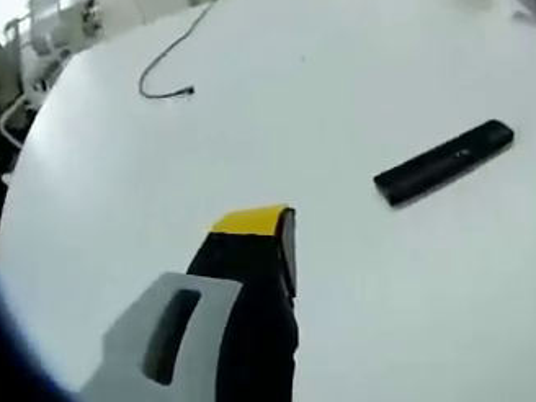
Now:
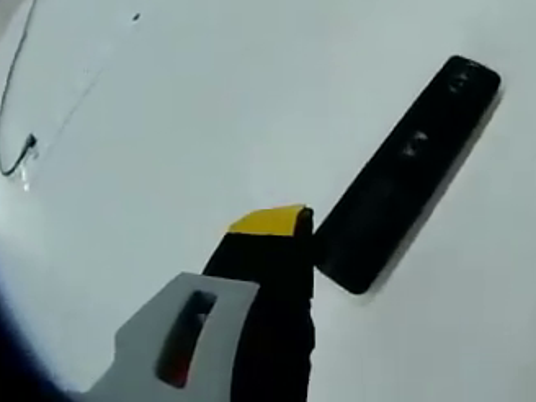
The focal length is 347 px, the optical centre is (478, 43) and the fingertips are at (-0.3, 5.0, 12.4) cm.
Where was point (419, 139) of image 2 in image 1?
[462, 153]
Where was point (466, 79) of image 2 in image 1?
[498, 132]
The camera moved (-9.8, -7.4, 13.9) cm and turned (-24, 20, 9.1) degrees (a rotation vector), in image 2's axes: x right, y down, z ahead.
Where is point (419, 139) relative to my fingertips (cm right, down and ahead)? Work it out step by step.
Match in image 1: (462, 153)
Lens distortion: small
Corrected for the turn = (462, 153) rotated by (24, -20, -9.1) degrees = (343, 17)
Shift in y = 17 − 139 = -122 px
Pixels from centre = 17 − 43 = -26 px
Depth = (focal length × move down − pixels from centre × move ahead) / shift = (347 × (-7.4) − (-26) × 13.9) / (-122) = (-2567.8 − (-361.4)) / (-122) = -2206.4 / (-122) = 18.1 cm
Right of the camera ≈ -3.2 cm
Down from the camera ≈ 5.2 cm
From the fingertips = (right, down, depth) − fingertips = (-3.2, 5.2, 18.1) − (-0.3, 5.0, 12.4) = (-2.9, 0.2, 5.7) cm
Would closing now pinch that exact spot? no
